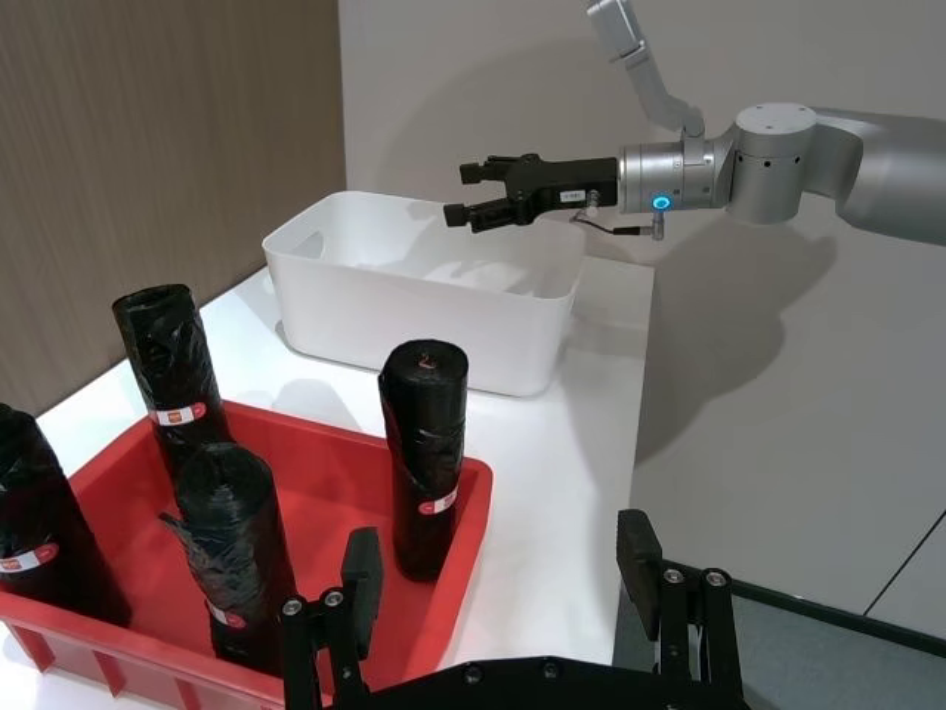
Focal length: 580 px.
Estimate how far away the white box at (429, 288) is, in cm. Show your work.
Physical size ≈ 28.0 cm
Edge pixels: (266, 258), (568, 314)
Size in the image = √((568 − 266)² + (314 − 258)²) = 307 px
Distance from the camera = focal length × physical size / size in the image = 580 × 28.0 / 307 = 52.9 cm
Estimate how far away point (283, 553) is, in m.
0.258
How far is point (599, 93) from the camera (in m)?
0.764
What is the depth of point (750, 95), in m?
0.710
